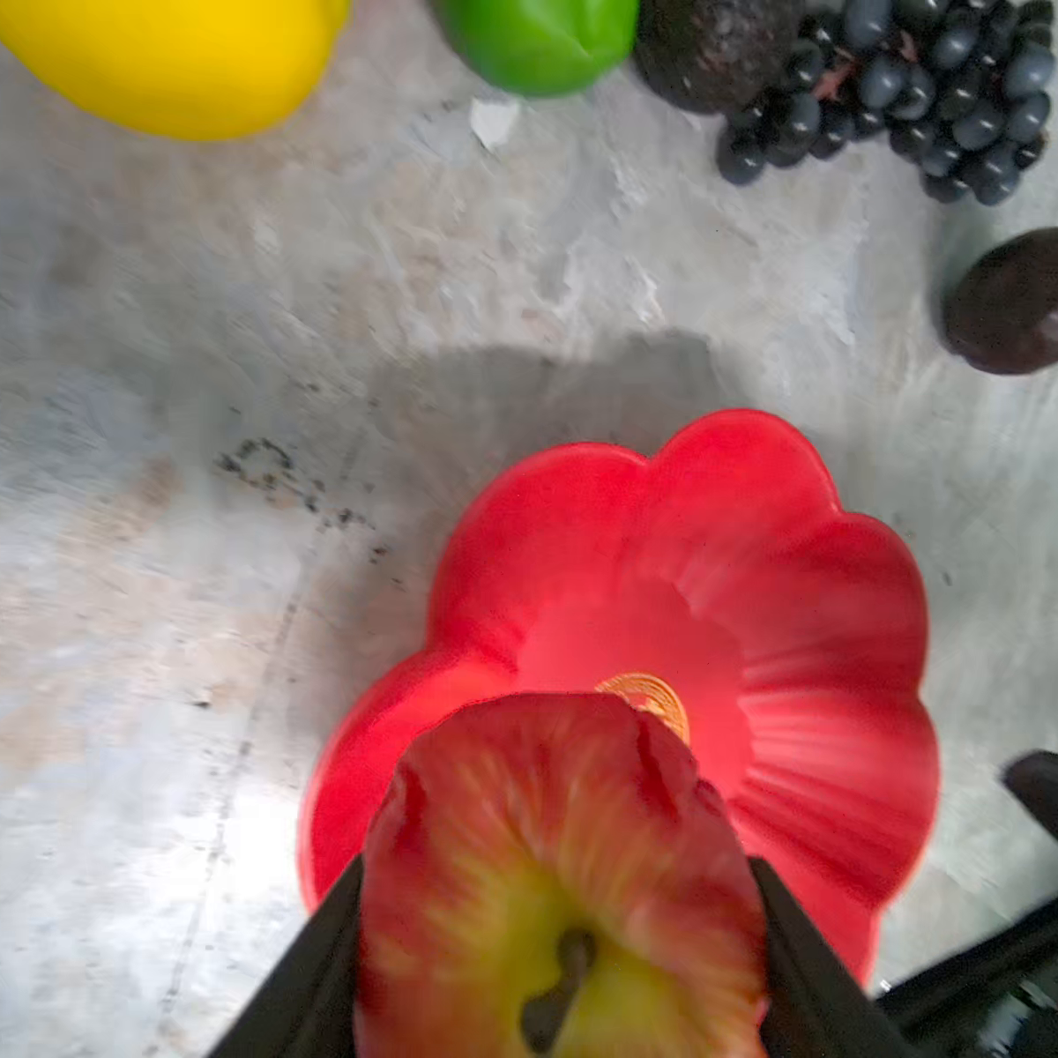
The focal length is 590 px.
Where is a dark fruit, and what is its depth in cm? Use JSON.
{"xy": [1026, 302], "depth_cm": 26.8}
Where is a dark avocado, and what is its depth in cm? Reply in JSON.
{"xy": [709, 46], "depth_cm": 19.0}
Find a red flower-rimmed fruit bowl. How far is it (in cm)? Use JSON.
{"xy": [685, 582], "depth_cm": 25.2}
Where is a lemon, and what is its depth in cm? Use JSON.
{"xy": [180, 68], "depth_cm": 13.9}
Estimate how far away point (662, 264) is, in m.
0.241
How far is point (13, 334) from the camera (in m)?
0.162
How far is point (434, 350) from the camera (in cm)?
20.7
